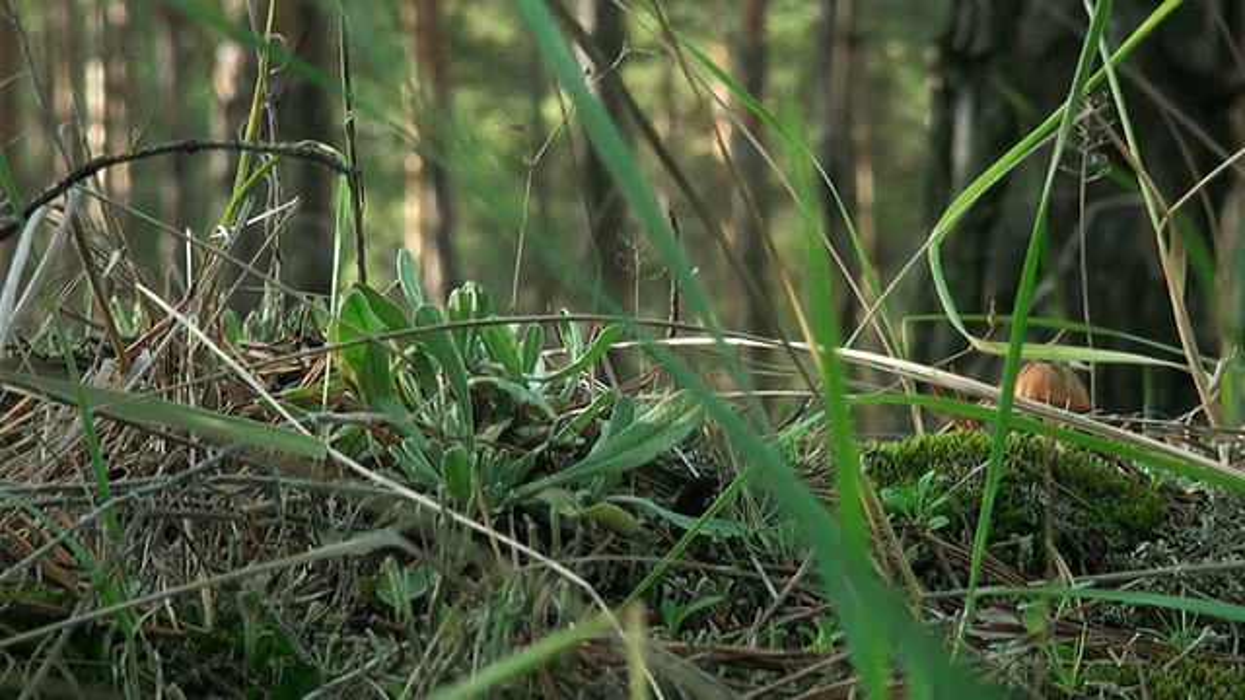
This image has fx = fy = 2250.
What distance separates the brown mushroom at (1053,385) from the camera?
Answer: 86.8 centimeters
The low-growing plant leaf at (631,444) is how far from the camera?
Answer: 65.2 centimeters
